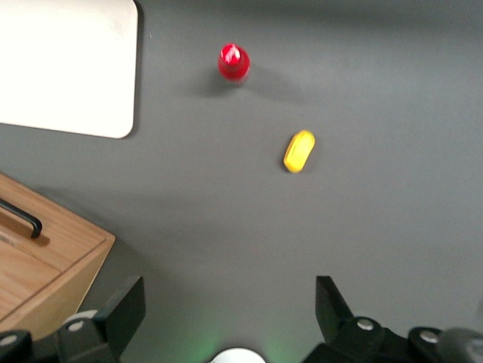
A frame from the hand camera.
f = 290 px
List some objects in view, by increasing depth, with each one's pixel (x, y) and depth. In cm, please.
1. red bottle: [234, 63], 38.6 cm
2. wooden box: [44, 280], 44.0 cm
3. yellow plastic object: [299, 150], 54.5 cm
4. white tray: [69, 66], 56.0 cm

